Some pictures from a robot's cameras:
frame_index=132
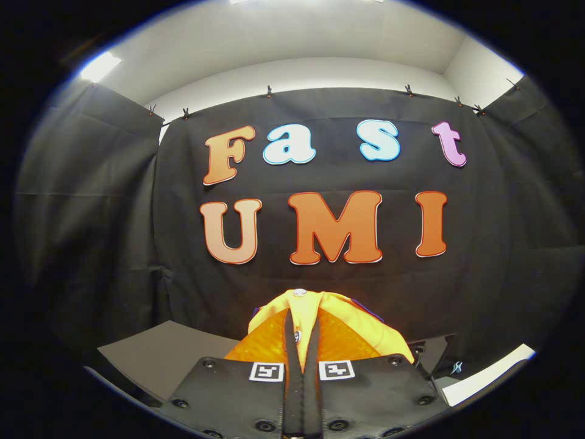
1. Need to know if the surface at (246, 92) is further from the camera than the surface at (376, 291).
yes
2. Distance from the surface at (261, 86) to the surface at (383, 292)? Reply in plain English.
~1.616 meters
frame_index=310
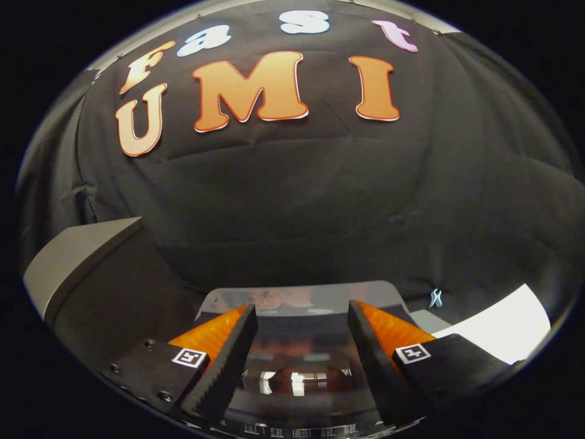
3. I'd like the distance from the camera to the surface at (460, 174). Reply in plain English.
0.624 meters from the camera.
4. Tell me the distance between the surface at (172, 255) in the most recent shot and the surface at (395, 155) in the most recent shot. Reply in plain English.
Around 1.078 meters, point to point.
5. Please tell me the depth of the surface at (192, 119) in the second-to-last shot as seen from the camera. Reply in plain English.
It's 0.978 meters away.
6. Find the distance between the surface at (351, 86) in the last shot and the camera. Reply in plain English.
0.495 meters.
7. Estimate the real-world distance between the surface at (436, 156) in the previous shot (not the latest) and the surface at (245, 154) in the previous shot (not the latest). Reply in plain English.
Estimated: 0.926 meters.
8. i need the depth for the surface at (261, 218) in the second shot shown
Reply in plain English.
Estimated at 0.715 meters.
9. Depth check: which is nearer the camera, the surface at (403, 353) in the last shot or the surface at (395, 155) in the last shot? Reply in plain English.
The surface at (403, 353) in the last shot is nearer.
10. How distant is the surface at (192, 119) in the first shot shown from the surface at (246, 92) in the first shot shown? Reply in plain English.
0.447 meters or so.
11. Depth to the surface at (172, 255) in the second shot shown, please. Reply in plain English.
Depth: 0.798 meters.
